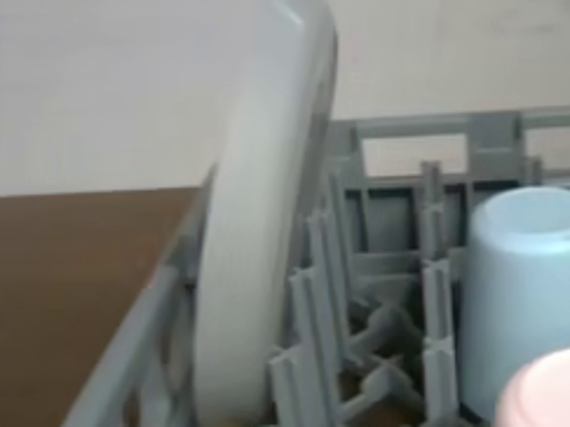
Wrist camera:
Measured from the camera, the closer of the surface at (449, 76) and the surface at (540, 134) is the surface at (540, 134).
Measured from the camera, the closer of the surface at (369, 132) and the surface at (216, 390) is the surface at (216, 390).
Measured from the camera, the closer of the surface at (270, 184) and the surface at (83, 317) is the surface at (270, 184).
A string stretched from the surface at (270, 184) to the surface at (449, 76) would measure 403 mm.
